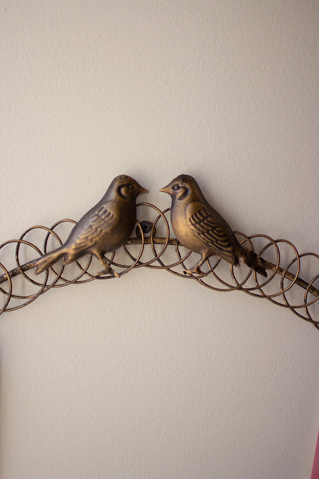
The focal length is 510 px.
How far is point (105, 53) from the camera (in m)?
0.402
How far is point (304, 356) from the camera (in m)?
0.436
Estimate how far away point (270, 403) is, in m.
0.438
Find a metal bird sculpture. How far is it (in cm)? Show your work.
Position in the image: (101, 227)
Opposite edges: (38, 273), (141, 186)
Size in pixels = sqrt((141 - 38)^2 + (273 - 186)^2) = 135 px
Real size ≈ 10.0 cm
Depth = focal length * real size / size in pixels = 510 * 10.0 / 135 = 37.8 cm
